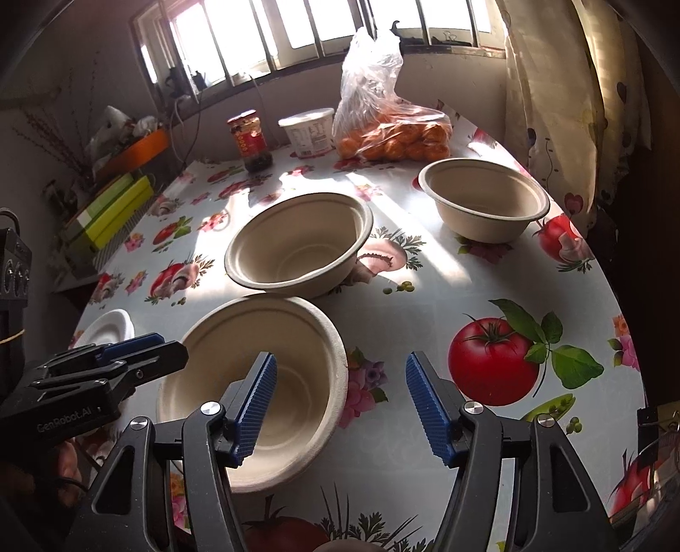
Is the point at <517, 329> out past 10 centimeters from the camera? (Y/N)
Y
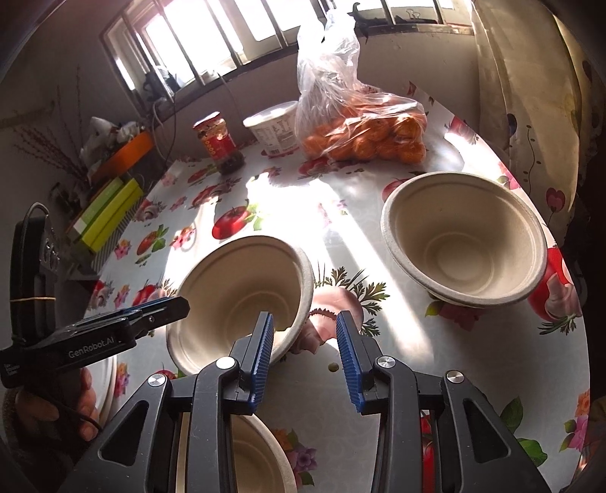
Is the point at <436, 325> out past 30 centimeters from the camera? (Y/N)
N
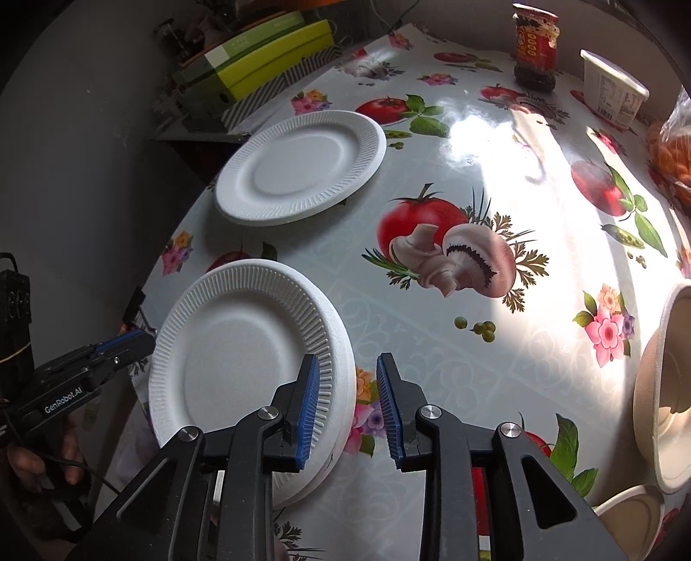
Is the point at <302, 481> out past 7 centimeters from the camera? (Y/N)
Y
